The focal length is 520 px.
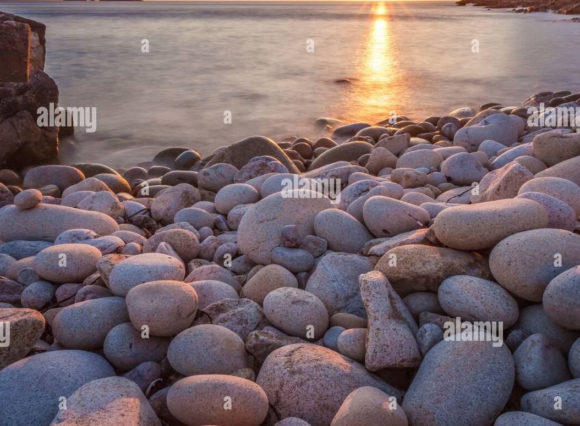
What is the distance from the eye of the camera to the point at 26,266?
3817 millimetres

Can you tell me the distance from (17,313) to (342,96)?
11.9m

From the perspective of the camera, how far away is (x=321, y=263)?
350 centimetres

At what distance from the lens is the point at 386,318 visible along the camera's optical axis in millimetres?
2726

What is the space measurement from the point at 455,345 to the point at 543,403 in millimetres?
472

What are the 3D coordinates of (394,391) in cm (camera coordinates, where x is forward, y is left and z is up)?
(260, -53, -90)

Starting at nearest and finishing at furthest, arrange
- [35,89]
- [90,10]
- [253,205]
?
1. [253,205]
2. [35,89]
3. [90,10]

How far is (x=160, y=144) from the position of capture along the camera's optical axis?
9.73 metres

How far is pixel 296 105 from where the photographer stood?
12.8 meters

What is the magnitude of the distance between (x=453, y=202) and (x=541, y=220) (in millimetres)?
1595

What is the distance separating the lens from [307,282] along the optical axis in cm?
348

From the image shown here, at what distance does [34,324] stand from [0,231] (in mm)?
2028

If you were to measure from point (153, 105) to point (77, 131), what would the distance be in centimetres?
241

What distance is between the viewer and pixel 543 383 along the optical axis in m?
2.41

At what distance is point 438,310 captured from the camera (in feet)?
9.85

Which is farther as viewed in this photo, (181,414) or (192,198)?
(192,198)

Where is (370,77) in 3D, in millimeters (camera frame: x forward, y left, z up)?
(16752, -2609, 4390)

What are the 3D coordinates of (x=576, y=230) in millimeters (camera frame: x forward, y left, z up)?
(3237, -1819, -108)

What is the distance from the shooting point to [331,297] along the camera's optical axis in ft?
10.8

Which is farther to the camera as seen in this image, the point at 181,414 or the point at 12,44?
the point at 12,44

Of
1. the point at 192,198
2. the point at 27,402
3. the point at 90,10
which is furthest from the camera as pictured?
the point at 90,10

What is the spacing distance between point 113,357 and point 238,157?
14.7 feet

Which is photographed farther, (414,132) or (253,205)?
(414,132)
